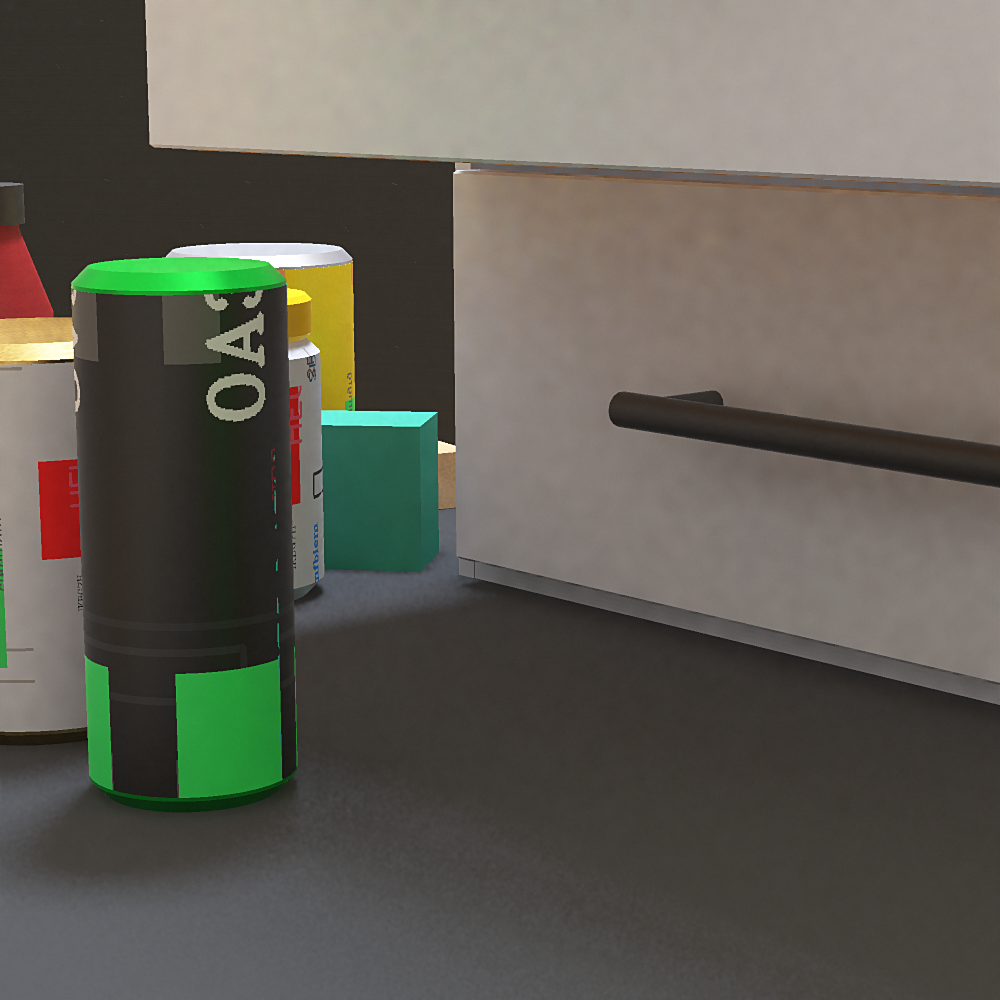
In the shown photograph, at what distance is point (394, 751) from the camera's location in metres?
0.667

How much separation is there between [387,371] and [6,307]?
12.642ft

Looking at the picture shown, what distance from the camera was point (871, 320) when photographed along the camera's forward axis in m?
0.714

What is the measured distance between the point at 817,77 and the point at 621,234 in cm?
23.4

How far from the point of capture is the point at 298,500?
838mm

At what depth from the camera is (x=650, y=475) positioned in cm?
79.2

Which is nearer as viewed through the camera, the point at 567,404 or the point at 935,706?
the point at 935,706

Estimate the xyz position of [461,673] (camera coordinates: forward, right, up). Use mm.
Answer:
(750, -12, -53)

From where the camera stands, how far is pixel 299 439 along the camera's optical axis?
835 mm

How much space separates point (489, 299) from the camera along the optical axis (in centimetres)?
84.2

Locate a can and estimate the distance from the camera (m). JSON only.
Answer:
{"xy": [186, 530], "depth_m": 0.598}

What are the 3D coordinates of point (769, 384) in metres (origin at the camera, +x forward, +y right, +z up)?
(0.748, 0.081, 0.035)

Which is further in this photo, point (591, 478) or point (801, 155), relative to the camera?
point (591, 478)

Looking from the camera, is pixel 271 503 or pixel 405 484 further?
pixel 405 484

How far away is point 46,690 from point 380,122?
0.589ft

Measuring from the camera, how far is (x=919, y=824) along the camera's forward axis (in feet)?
1.975

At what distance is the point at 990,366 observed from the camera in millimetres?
683

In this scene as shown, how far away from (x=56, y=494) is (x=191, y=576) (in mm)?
77
